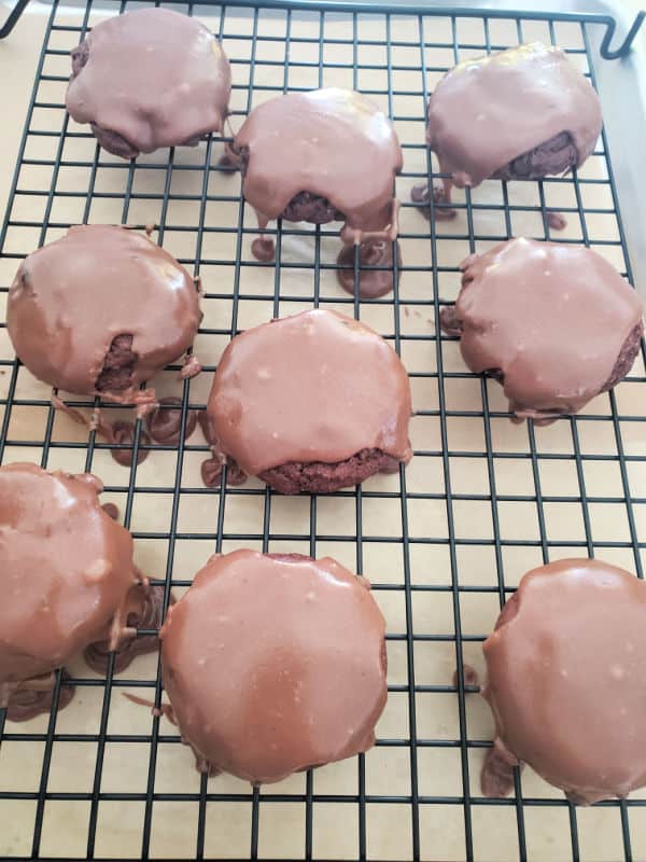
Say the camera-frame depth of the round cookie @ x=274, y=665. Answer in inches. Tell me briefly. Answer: Roughly 15.4 inches.
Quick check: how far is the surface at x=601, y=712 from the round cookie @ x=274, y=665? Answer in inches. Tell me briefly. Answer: 4.2 inches
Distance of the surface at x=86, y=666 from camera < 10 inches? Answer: Nope.
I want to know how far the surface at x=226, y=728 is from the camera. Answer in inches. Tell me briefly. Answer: Estimated at 15.3 inches.
